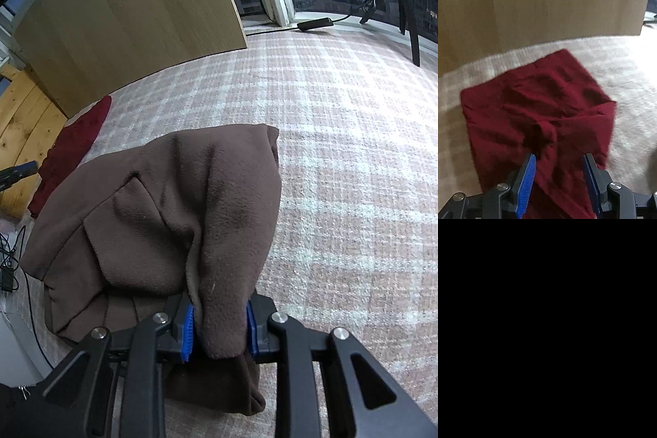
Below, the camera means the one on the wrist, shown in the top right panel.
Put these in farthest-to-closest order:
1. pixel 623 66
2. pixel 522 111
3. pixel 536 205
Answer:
pixel 623 66, pixel 522 111, pixel 536 205

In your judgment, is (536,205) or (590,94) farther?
(590,94)

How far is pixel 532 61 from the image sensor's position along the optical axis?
0.868ft

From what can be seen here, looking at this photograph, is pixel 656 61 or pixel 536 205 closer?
pixel 536 205

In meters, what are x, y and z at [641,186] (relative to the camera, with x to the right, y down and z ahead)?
(0.135, 0.112, 0.170)

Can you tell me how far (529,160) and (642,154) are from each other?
0.18 m

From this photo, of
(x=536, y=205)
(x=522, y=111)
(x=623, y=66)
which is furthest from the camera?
(x=623, y=66)

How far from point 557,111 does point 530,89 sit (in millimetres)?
54

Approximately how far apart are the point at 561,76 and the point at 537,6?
132 mm

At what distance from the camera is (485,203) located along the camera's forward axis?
0.204 ft

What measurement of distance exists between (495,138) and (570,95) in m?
0.12

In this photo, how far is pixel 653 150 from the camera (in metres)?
0.20

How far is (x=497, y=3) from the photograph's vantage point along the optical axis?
0.19 m

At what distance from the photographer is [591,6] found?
9.34 inches

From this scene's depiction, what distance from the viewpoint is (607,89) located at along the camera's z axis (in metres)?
0.25

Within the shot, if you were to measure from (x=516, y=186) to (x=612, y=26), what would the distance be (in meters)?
0.36

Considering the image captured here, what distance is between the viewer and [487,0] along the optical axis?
0.18m

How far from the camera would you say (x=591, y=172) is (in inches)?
3.60

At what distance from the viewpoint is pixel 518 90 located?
0.737 ft

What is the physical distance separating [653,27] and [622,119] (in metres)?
0.48

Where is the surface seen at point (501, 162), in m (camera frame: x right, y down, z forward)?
(-0.056, 0.063, 0.170)

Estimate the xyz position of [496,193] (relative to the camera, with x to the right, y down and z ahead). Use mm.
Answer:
(-29, 45, 71)
